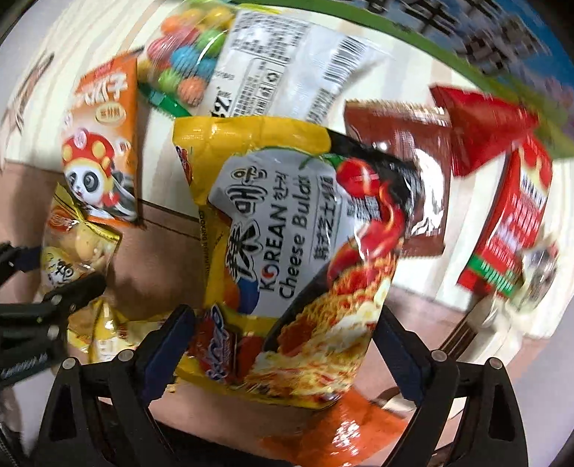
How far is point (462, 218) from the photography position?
103mm

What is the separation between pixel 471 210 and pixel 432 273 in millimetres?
46

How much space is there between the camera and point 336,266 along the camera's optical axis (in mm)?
73

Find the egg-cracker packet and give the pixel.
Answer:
(74, 247)

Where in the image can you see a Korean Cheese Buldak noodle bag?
(283, 259)

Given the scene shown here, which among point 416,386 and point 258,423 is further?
point 258,423

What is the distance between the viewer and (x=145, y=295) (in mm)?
124

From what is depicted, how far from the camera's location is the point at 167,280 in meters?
0.123

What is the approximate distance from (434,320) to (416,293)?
0.103ft

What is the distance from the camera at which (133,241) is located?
0.119 meters

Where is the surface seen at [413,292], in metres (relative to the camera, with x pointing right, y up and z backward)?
(0.072, -0.033, -0.113)

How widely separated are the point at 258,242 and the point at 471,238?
0.125 m

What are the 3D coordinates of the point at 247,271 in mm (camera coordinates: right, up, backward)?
(-13, -12, -73)

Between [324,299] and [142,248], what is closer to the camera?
[324,299]

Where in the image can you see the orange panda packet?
(104, 147)

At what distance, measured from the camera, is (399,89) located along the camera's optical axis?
0.082 m

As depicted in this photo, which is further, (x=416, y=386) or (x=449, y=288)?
(x=449, y=288)

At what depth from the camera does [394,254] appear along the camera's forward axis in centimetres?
7.5

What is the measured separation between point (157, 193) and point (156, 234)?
0.024 metres

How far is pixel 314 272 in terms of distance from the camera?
7.3 centimetres
